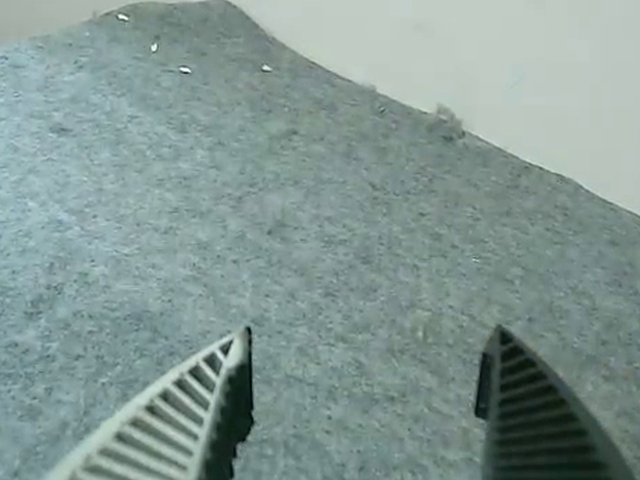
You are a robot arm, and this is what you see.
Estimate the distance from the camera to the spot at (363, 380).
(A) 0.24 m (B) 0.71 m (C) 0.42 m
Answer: A
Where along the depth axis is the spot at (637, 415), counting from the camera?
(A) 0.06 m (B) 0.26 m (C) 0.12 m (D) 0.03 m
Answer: B
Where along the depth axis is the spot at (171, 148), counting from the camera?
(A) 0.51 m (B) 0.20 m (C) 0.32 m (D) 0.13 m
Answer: C
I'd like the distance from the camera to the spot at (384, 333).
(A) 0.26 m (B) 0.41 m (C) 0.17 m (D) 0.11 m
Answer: A
